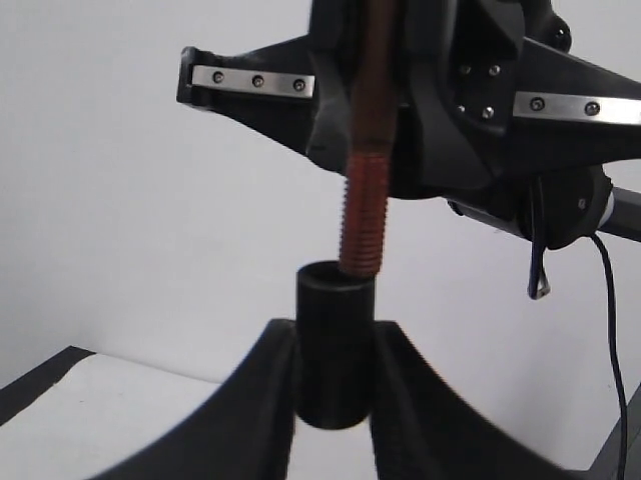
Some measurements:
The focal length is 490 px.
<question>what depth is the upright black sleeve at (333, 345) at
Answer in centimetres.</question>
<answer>about 9.9 centimetres</answer>
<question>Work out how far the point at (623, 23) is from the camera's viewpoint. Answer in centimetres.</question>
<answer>about 50.6 centimetres</answer>
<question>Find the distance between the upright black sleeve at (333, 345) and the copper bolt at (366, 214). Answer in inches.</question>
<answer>about 1.1 inches</answer>
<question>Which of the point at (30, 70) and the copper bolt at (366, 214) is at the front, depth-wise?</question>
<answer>the copper bolt at (366, 214)</answer>
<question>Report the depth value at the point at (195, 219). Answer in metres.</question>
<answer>about 0.658 metres</answer>
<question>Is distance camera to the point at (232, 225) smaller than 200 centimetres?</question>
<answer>yep</answer>
